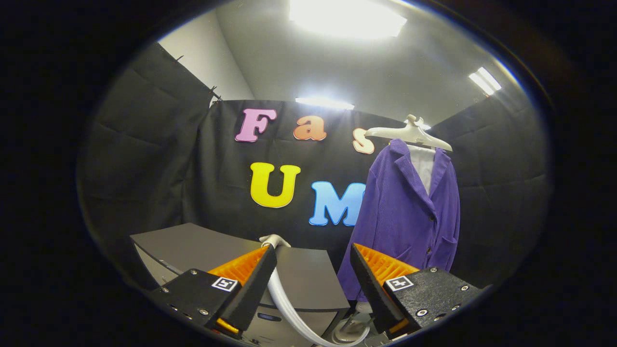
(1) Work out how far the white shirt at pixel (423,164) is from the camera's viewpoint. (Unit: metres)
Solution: Approximately 0.408 m
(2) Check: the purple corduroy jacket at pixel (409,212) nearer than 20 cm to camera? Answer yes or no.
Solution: No
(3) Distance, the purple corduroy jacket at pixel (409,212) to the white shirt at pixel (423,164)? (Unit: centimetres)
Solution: Approximately 18.4 cm
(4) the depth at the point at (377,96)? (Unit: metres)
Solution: Approximately 2.035 m
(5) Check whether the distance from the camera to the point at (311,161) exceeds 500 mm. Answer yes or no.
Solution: Yes
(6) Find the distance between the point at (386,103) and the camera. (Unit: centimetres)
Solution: Approximately 216.2 cm
